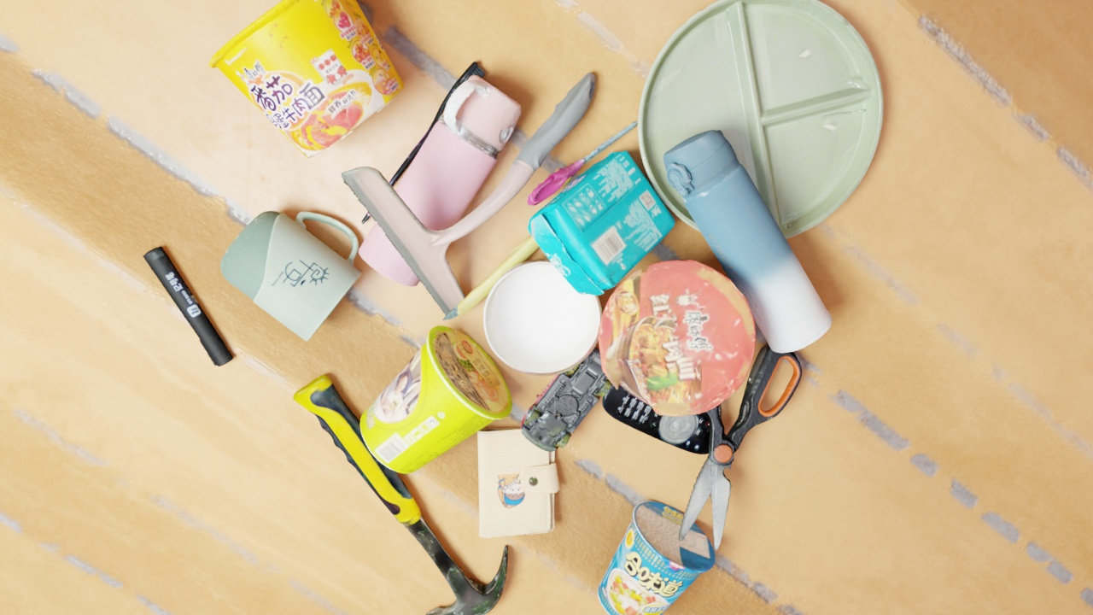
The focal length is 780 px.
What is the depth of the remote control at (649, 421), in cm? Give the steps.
Opposite edges: (602, 403), (710, 436)
Actual span across the line of sight ≈ 11.8 cm
Apparent span = √((710 - 602)² + (436 - 403)²) = 113 px
Distance = focal length × actual span / apparent span = 780 × 11.8 / 113 = 81.5 cm
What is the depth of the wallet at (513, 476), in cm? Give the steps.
Opposite edges: (518, 429), (518, 535)
Actual span across the line of sight ≈ 11.3 cm
Apparent span = 535 - 429 = 106 px
Distance = focal length × actual span / apparent span = 780 × 11.3 / 106 = 83.2 cm
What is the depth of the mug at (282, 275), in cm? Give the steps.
Opposite edges: (248, 223), (342, 299)
Actual span across the line of sight ≈ 11.5 cm
Apparent span = √((342 - 248)² + (299 - 223)²) = 121 px
Distance = focal length × actual span / apparent span = 780 × 11.5 / 121 = 74.1 cm
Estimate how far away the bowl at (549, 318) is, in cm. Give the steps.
Opposite edges: (483, 316), (601, 316)
Actual span across the line of sight ≈ 11.5 cm
Apparent span = 601 - 483 = 118 px
Distance = focal length × actual span / apparent span = 780 × 11.5 / 118 = 76.0 cm
